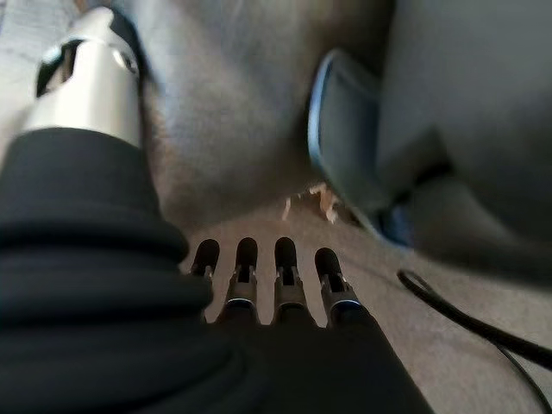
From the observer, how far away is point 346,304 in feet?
0.359

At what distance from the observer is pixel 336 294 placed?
0.118 metres

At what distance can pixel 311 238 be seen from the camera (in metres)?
0.402

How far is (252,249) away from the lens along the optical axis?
158 millimetres

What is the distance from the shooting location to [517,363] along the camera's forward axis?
31.1 centimetres

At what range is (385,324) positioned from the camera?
1.201 ft
